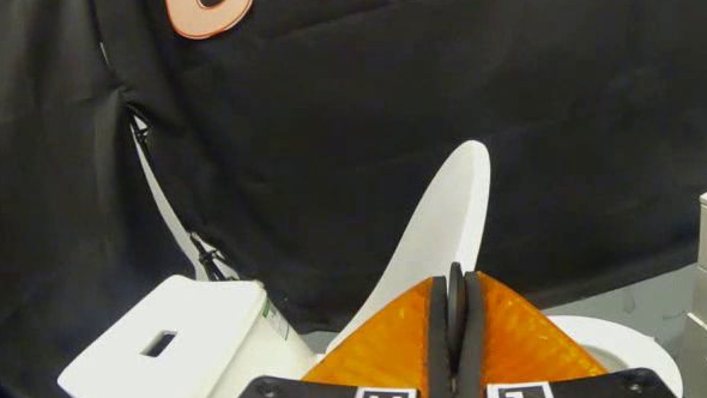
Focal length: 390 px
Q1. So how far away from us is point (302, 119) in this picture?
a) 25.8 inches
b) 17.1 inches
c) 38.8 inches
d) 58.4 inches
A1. c)

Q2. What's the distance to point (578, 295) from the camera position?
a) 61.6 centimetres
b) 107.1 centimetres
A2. b)

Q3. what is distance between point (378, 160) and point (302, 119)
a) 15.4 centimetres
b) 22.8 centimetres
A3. b)

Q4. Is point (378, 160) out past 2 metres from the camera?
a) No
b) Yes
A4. a)

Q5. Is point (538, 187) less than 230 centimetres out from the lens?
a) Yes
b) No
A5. a)

